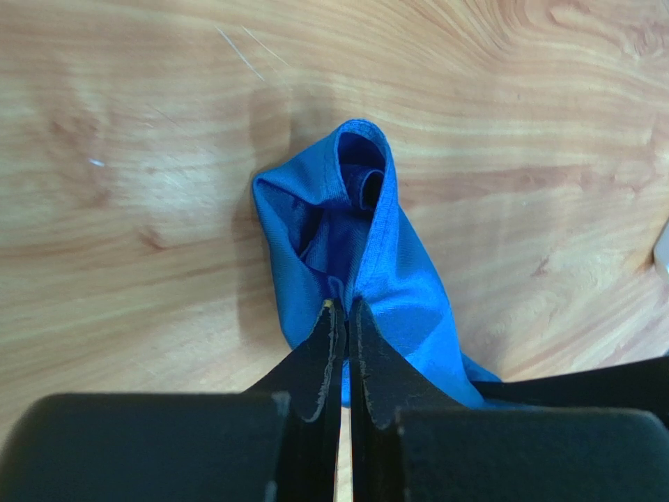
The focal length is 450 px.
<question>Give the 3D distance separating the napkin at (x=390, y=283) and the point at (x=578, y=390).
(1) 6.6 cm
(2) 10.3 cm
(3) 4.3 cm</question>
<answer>(2)</answer>
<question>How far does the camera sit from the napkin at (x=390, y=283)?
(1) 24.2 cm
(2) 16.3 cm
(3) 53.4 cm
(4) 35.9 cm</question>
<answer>(2)</answer>
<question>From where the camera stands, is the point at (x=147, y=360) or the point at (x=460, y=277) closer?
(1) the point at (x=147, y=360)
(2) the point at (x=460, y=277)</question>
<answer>(1)</answer>
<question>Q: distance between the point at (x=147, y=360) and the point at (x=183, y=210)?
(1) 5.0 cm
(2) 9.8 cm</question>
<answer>(1)</answer>
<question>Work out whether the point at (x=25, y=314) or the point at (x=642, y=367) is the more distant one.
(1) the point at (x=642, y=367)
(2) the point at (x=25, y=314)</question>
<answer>(1)</answer>
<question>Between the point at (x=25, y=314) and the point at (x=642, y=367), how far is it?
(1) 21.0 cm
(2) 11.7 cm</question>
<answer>(1)</answer>
